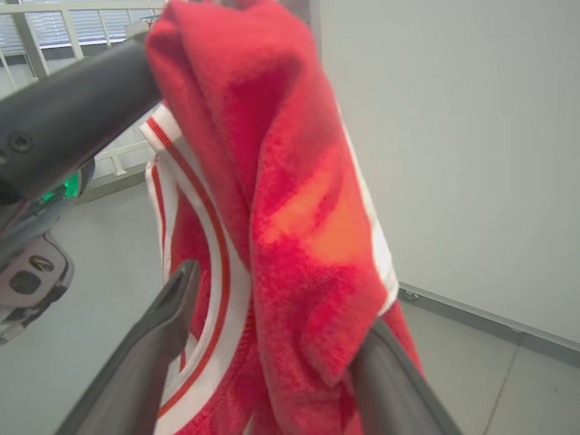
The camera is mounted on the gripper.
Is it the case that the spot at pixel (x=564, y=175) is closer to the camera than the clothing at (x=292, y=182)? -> nope
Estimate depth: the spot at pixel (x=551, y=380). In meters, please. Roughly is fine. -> 0.63 m
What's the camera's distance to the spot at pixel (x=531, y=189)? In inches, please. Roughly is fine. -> 22 in
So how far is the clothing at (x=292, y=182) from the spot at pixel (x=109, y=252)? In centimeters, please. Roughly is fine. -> 142 cm
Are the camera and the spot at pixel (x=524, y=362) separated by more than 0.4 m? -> yep
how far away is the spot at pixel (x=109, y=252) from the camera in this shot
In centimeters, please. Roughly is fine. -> 124 cm
